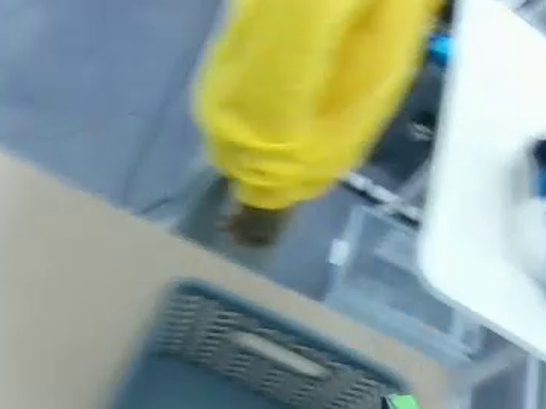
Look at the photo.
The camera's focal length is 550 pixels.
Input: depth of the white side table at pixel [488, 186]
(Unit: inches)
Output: 34.2 in
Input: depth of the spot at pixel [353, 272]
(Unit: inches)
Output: 71.0 in
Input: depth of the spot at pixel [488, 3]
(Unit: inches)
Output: 56.6 in
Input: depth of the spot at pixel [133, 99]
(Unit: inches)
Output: 76.8 in
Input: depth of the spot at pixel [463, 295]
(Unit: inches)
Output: 27.2 in
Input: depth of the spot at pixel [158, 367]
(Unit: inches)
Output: 19.0 in
